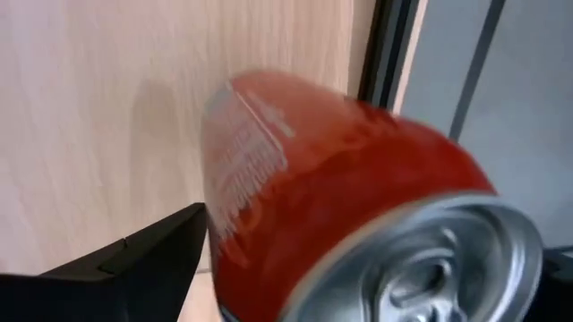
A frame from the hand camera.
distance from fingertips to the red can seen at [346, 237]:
3.9cm.
